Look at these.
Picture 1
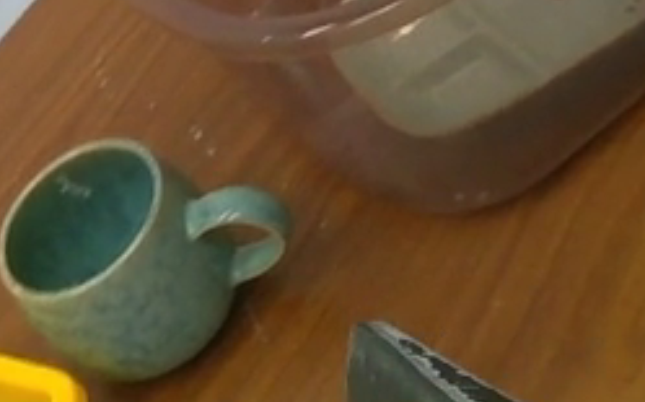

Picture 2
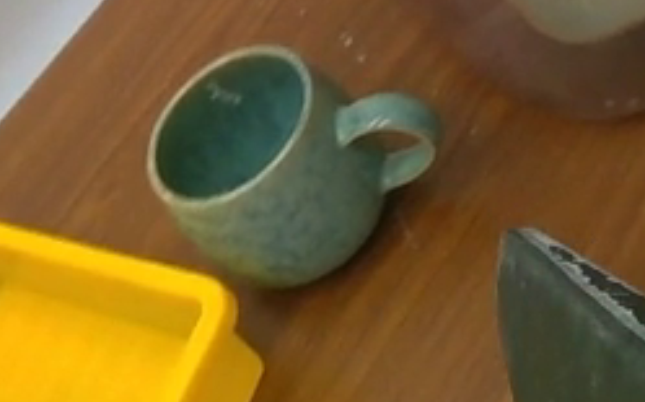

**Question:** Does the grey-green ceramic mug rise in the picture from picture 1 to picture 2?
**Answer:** Yes

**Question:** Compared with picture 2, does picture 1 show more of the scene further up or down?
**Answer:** Up

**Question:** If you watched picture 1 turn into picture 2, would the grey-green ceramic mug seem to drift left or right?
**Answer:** Right

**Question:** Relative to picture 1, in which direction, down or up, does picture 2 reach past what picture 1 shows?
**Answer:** Down

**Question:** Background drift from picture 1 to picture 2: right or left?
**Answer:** Right

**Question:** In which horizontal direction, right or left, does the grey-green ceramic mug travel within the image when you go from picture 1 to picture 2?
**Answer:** Right

